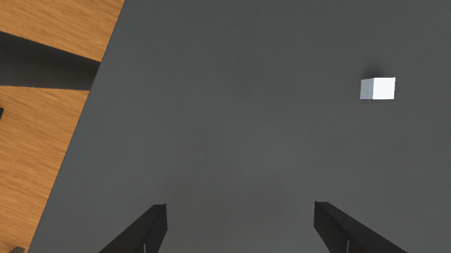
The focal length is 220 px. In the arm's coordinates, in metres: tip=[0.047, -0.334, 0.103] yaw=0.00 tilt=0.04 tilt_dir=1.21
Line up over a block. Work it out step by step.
Block: at (377, 88)
Spot straight below the gripper: (230, 156)
Offset right in the picture ≈ 0.154 m
Offset up in the picture ≈ 0.075 m
Picture right, in the arm's axes = (cos(yaw), sin(yaw)) = (cos(0.00), sin(0.00)) = (1.000, 0.000)
Picture up, in the arm's axes = (-sin(yaw), cos(yaw)) = (0.000, 1.000)
Move = offset right · picture right + offset up · picture up = 0.154 · (1.000, 0.000) + 0.075 · (0.000, 1.000) = (0.154, 0.075) m
Goal = tip + move = (0.047, -0.334) + (0.154, 0.075) = (0.201, -0.259) m
Length of the move = √(0.154² + 0.075²) = 0.171 m
Lined up before moving (within 0.02 m)? 0.171 ≥ 0.02, so no
